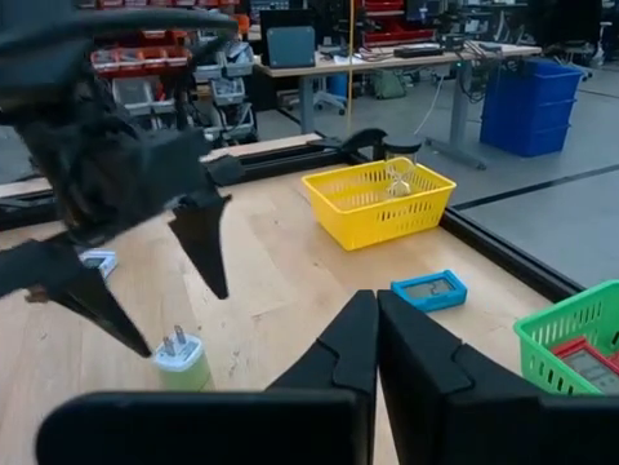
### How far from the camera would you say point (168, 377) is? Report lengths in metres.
0.306 metres

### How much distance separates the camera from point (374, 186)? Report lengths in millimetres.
547 millimetres

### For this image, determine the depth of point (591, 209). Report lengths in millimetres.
2076 millimetres

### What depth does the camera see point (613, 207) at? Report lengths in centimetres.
208.8 centimetres

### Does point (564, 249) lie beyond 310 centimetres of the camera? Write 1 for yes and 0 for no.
0

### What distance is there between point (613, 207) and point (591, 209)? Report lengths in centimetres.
13.2 centimetres

